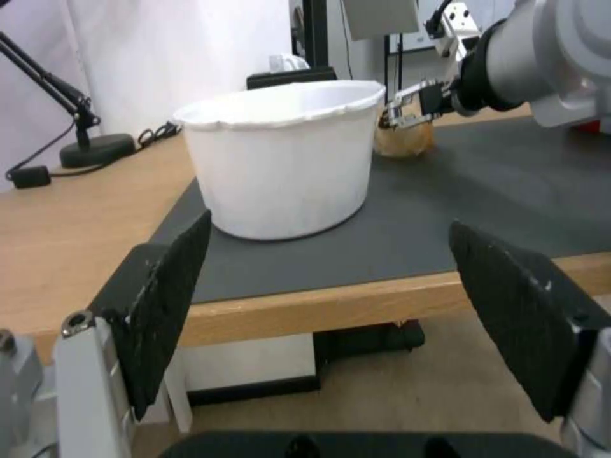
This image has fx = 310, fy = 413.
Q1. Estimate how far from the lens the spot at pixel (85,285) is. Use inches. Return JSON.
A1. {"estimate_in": 11.6}

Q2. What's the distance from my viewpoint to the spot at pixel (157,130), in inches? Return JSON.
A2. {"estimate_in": 31.7}

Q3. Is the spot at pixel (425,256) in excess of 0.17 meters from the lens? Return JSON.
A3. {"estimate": true}

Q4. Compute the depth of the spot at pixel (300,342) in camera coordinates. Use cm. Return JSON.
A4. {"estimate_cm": 110.7}

